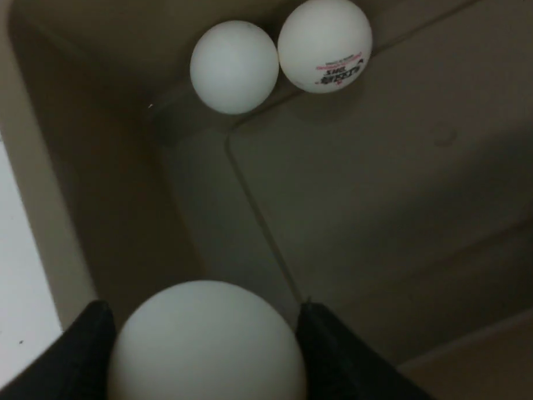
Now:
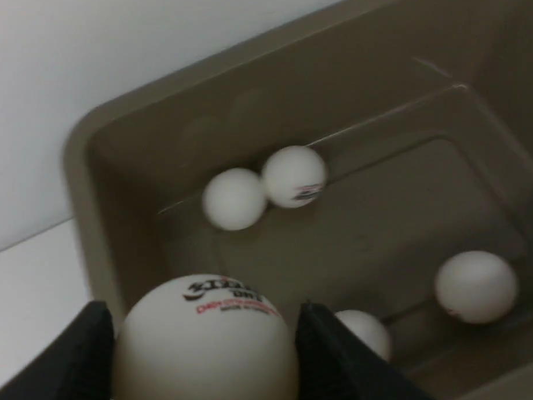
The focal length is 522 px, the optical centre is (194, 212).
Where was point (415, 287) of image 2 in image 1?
[510, 205]
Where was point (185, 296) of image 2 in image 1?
moved
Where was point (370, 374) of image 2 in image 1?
on the gripper
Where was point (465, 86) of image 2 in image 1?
out of view
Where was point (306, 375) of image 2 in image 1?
on the gripper
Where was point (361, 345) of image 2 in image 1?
on the gripper
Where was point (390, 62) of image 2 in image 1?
out of view
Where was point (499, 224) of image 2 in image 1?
out of view
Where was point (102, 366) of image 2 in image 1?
on the gripper
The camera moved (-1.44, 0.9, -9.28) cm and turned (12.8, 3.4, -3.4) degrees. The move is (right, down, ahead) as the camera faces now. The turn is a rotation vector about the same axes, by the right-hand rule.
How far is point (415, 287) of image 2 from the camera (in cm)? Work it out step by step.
Same point in image 1: (510, 205)
Lens distortion: small
Without the rotation = (510, 205) rotated by (-12.8, -3.4, 3.4) degrees = (473, 339)
Parallax in x = 473 - 415 = 58 px
Pixels from centre = 473 - 194 = 279 px
Depth = (focal length * move right - pixels from centre * move ahead) / parallax = (522 * (-1.44) - 279 * (-9.28)) / 58 = (-751.68 - (-2589.12)) / 58 = 1837.44 / 58 = 31.7 cm
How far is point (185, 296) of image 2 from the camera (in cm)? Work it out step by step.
Same point in image 1: it moved, so can't triangulate
Depth by eye: about 11.3 cm
